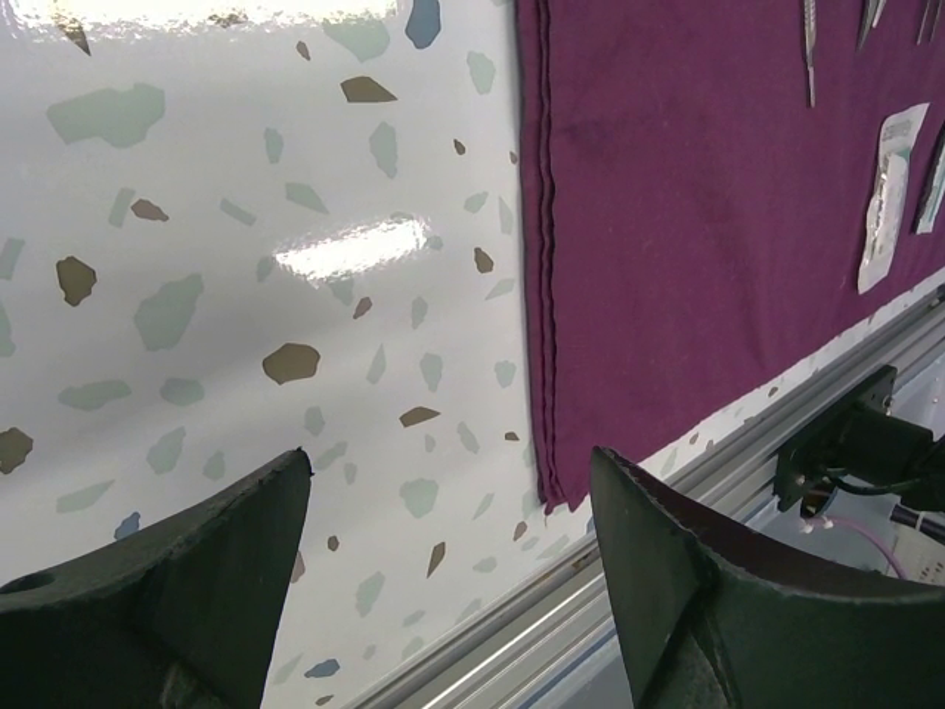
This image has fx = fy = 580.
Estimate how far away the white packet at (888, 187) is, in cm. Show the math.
Physical span: about 13.1 cm
Edges: (865, 291), (906, 111)
Span in pixels = sqrt((906 - 865)^2 + (291 - 111)^2) = 185 px
Depth = focal length * physical span / span in pixels = 580 * 13.1 / 185 = 41.1 cm
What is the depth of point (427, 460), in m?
0.241
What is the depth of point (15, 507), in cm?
15.5
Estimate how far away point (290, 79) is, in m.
0.162
